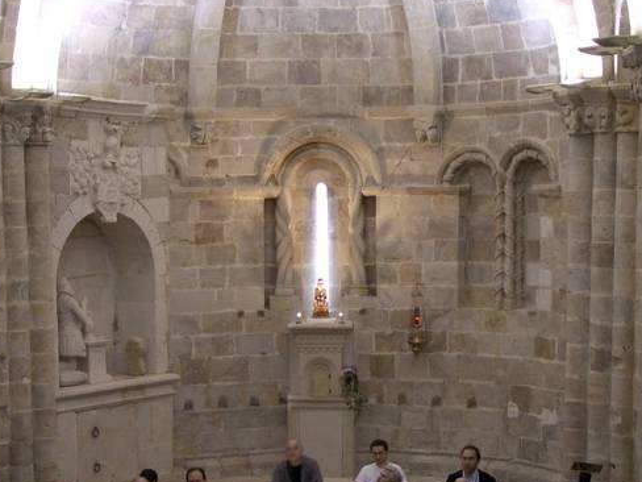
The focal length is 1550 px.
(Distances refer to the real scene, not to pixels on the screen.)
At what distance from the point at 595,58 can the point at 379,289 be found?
4.12 m

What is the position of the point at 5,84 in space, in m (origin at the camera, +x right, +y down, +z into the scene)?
(-3.18, -1.57, 15.64)

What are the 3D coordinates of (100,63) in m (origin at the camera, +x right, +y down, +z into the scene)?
(-2.48, -1.99, 17.47)

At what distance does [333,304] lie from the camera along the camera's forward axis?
1896 cm

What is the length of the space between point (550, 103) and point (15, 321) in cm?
637

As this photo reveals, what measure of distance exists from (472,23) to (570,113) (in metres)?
2.79

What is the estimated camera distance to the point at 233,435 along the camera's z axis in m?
18.9

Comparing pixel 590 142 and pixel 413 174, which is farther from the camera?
pixel 413 174

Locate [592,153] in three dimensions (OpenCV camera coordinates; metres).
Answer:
(2.73, -0.88, 15.65)

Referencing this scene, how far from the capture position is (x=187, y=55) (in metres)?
18.3

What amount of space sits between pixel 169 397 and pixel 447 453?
11.2 ft

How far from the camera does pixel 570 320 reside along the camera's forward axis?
16102 mm

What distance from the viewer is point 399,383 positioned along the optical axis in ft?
61.6

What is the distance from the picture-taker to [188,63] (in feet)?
60.1

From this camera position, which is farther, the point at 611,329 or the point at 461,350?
the point at 461,350

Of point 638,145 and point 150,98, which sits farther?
point 150,98

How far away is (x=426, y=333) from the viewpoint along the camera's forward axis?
1862cm

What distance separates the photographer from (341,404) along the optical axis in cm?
1846

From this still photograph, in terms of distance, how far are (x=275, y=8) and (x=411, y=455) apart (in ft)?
18.3

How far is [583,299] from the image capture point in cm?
1595

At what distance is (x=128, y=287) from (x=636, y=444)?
6.42 m
